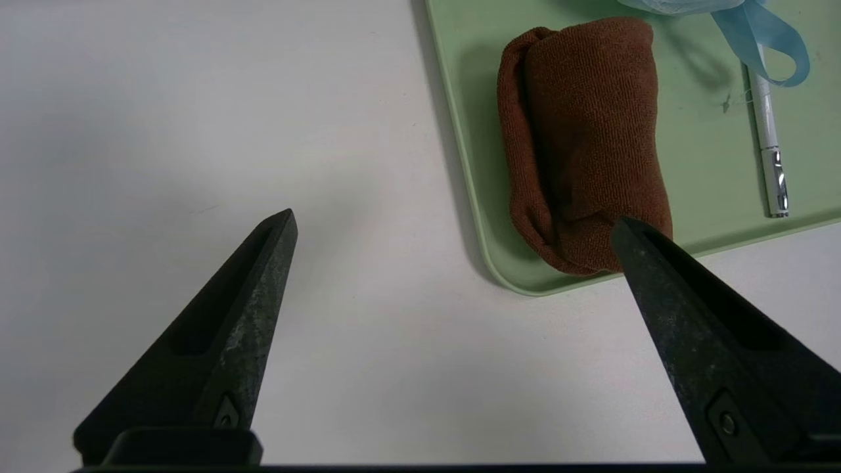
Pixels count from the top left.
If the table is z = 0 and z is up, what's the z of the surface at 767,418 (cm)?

approx. 19.1 centimeters

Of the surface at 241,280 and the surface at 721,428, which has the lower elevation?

the surface at 241,280

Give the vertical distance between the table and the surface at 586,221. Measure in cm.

approx. 5.1 centimeters

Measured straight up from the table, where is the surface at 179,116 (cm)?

approx. 0.0 centimeters

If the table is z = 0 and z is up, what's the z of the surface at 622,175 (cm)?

approx. 7.1 centimeters

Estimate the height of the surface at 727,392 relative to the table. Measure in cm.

approx. 18.2 centimeters

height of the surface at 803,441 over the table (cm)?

approx. 19.6 centimeters

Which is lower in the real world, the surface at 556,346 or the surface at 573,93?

the surface at 556,346

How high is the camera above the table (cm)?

approx. 25.2 centimeters

